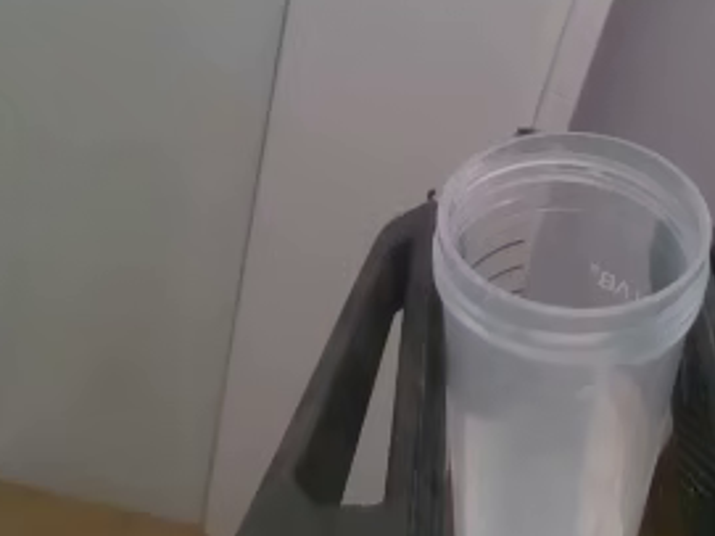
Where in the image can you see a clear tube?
(563, 415)

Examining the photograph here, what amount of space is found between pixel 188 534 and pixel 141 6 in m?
0.809

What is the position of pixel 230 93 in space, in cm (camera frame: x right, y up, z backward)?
(-14.5, 20.6, -105.3)

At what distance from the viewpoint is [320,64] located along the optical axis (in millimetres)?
957

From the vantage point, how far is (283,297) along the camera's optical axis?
111.2cm

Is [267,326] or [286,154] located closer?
[286,154]

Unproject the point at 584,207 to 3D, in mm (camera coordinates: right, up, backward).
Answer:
(34, 9, -126)

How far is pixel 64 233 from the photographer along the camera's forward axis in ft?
3.910

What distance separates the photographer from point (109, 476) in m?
1.416

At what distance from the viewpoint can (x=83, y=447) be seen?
1393 millimetres

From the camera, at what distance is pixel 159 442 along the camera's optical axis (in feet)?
4.473

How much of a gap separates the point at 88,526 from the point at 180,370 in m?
0.306

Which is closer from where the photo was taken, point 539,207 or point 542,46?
point 539,207

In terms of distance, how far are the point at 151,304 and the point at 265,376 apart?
0.186m

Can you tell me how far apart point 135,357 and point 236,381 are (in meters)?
0.148

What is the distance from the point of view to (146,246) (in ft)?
3.876

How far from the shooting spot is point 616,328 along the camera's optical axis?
9.8 centimetres

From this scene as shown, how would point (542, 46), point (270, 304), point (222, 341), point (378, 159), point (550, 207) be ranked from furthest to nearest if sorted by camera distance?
point (222, 341)
point (270, 304)
point (378, 159)
point (542, 46)
point (550, 207)
